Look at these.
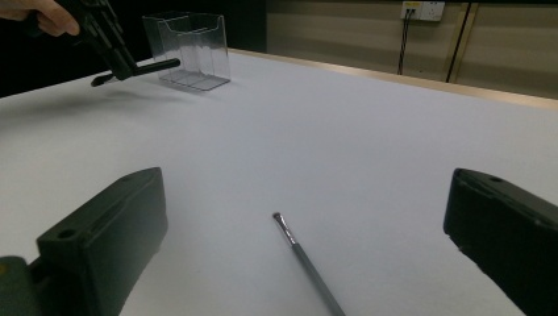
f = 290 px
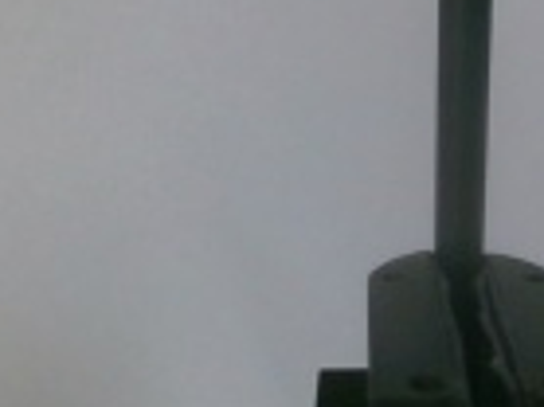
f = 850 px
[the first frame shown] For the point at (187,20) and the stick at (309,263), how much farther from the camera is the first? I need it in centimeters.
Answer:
27.6 cm.
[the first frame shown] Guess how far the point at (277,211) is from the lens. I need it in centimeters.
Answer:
22.6 cm.
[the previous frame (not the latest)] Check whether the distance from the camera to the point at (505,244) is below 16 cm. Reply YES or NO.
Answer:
YES.
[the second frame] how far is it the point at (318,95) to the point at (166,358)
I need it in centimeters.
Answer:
9.0 cm.
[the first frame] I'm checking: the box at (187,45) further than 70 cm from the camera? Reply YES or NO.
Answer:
NO.
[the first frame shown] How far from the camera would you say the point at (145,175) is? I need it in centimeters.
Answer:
7.9 cm.
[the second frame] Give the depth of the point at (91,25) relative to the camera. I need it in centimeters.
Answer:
29.5 cm.
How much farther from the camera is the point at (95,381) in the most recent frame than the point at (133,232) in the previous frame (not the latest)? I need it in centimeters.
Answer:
13.1 cm.
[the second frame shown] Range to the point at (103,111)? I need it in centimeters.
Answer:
26.4 cm.
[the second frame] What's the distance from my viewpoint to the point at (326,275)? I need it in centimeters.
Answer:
20.3 cm.
